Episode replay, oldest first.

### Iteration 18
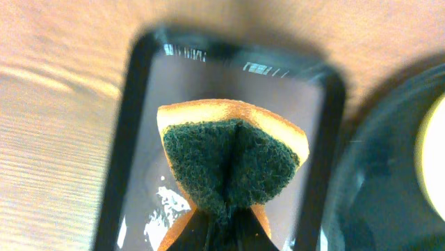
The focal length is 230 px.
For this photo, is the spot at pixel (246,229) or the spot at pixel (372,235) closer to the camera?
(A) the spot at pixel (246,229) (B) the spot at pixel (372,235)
A

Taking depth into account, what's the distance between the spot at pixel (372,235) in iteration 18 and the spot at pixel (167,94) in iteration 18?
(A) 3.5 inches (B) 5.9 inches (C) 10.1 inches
C

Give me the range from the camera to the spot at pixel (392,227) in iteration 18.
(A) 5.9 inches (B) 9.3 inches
B


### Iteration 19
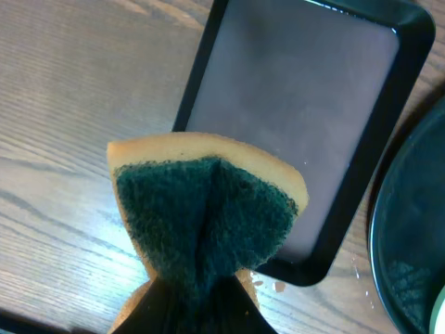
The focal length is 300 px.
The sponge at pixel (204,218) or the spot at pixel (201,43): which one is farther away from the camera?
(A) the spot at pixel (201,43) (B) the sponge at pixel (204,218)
A


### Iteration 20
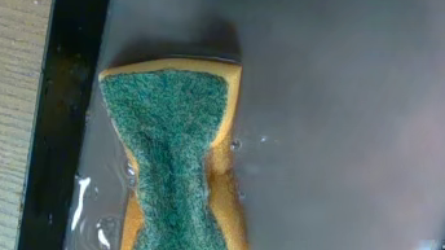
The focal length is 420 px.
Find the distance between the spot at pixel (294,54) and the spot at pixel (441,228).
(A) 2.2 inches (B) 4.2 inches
B

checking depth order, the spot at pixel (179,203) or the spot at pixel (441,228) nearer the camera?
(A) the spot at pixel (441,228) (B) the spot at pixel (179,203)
B

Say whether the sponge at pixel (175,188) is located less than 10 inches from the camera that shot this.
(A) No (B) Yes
B

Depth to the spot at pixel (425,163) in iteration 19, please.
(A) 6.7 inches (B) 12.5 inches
B

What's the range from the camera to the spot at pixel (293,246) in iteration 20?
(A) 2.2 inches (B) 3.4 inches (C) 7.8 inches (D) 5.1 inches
C

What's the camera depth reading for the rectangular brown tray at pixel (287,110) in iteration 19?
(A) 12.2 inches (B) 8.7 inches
A

